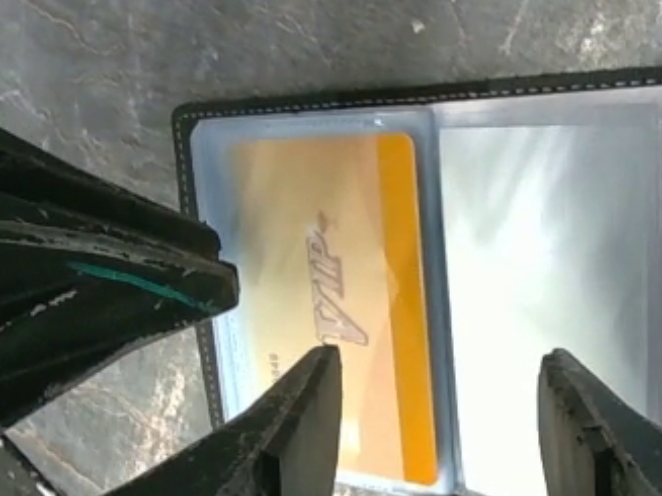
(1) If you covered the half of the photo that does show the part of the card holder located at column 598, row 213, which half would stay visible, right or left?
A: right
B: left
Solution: B
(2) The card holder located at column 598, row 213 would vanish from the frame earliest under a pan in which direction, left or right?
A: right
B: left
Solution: B
